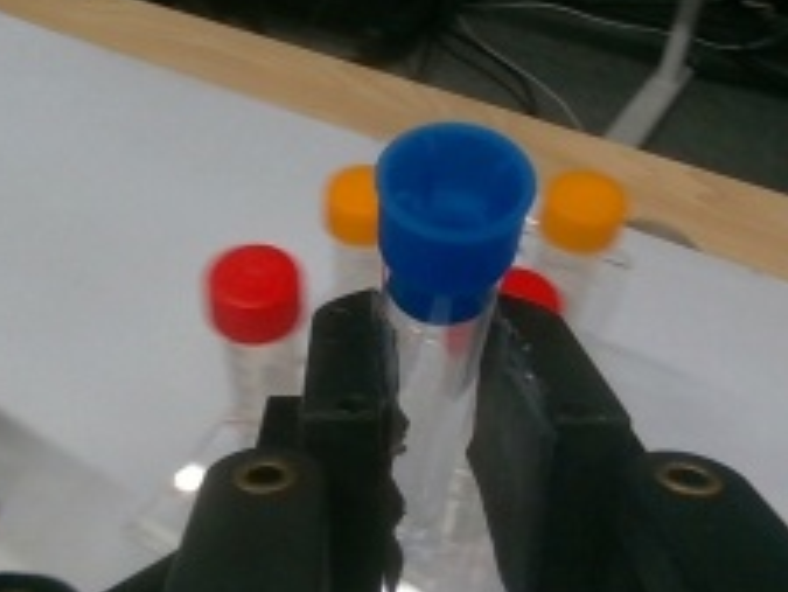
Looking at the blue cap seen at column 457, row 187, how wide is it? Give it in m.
0.012 meters
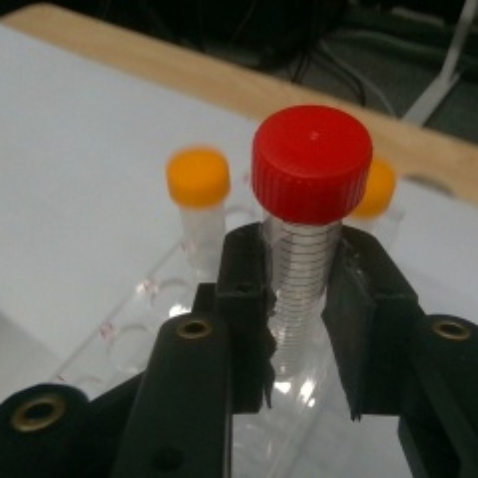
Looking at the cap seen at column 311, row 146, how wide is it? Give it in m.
0.016 meters
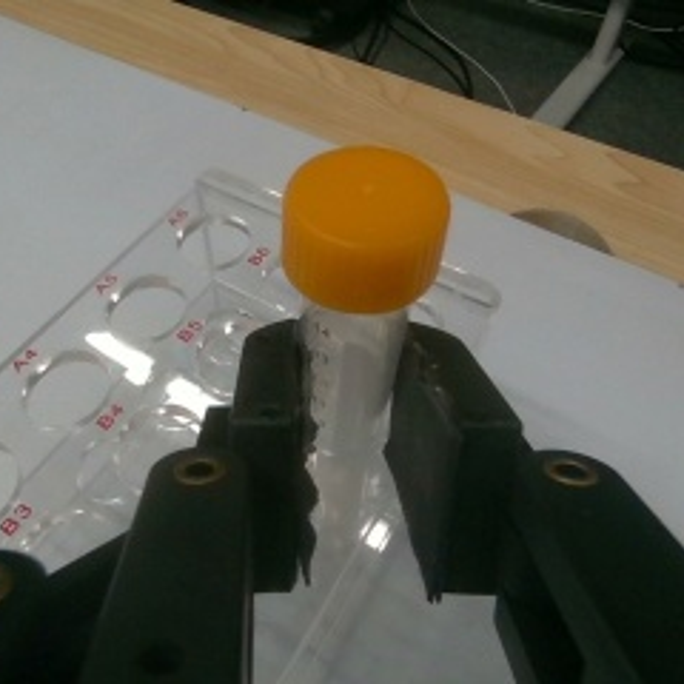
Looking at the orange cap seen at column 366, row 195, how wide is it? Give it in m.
0.016 meters
